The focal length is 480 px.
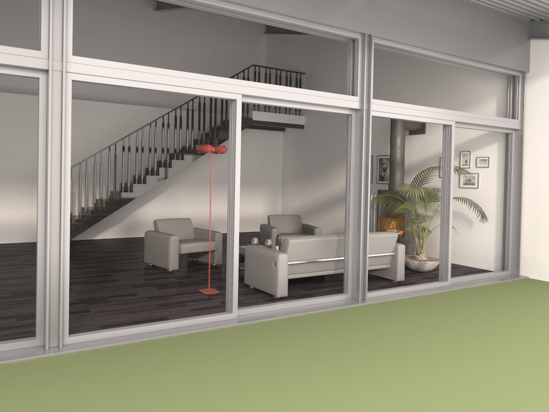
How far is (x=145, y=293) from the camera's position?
18.7 ft

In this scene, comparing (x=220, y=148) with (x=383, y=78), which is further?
(x=383, y=78)

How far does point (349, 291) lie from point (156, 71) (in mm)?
3230

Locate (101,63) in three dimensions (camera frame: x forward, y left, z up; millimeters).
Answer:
(3935, 1432, 1027)

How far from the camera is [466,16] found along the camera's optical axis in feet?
20.7

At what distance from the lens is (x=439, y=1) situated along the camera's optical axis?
6.03 metres

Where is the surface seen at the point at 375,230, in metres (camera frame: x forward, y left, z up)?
(9.38, -1.99, -0.84)

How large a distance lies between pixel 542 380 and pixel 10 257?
25.6 feet

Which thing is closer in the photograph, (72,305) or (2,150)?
(72,305)

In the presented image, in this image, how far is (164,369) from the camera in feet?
11.3

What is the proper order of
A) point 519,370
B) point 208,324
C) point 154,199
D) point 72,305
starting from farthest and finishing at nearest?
point 154,199 → point 72,305 → point 208,324 → point 519,370

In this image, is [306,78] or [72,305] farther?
[306,78]

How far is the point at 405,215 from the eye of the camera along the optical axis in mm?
8333

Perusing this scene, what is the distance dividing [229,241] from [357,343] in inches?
61.1

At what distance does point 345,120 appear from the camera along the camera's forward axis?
1069 centimetres

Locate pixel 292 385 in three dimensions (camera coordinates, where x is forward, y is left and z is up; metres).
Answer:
(3.22, -0.13, -1.35)

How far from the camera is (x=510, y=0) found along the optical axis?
6036 millimetres

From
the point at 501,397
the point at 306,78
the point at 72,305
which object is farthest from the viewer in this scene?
the point at 306,78

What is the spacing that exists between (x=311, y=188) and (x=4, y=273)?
7050 millimetres

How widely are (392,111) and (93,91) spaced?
8069 millimetres

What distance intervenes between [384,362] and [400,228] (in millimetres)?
5113

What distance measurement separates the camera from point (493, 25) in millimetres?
6625

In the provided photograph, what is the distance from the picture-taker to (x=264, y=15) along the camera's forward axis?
15.6 feet
